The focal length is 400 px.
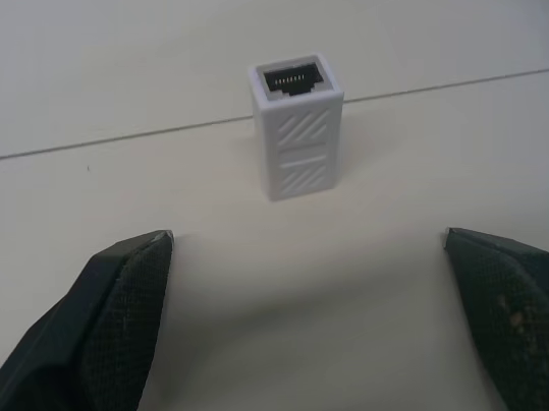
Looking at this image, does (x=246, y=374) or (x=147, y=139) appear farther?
(x=147, y=139)

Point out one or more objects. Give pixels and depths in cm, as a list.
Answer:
- white coupler [296, 127]: 10.0 cm

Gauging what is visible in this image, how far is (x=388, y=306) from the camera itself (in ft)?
0.321

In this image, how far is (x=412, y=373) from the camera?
88 mm

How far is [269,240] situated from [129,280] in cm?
4.6

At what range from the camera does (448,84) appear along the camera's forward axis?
0.145m

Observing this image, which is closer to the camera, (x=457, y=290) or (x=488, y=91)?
(x=457, y=290)

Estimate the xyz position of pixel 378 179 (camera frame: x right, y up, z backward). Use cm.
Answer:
(3.1, 0.8, -12.1)

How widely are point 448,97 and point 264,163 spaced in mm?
77

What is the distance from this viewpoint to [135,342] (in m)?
0.074

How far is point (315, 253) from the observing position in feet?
0.353

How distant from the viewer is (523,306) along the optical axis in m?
0.068

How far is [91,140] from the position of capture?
0.136 meters

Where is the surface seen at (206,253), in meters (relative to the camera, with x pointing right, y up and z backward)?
(-0.018, -0.013, -0.109)

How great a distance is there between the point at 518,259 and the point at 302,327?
0.160 feet

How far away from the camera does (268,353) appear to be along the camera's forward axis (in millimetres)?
92

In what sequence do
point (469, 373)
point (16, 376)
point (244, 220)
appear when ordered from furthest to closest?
point (244, 220) → point (469, 373) → point (16, 376)
